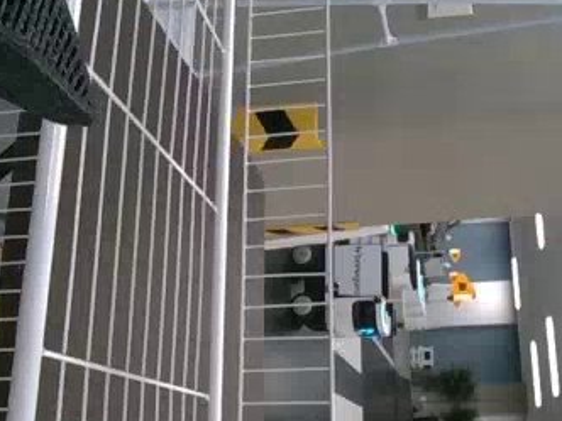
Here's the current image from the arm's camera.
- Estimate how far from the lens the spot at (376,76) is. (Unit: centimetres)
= 178.5
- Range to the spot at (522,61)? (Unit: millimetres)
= 1682
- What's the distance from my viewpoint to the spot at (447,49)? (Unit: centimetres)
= 175.5
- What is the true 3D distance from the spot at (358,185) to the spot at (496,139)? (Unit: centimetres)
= 48.0
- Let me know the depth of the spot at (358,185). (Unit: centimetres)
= 209.4
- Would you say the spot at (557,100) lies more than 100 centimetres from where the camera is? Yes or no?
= Yes.
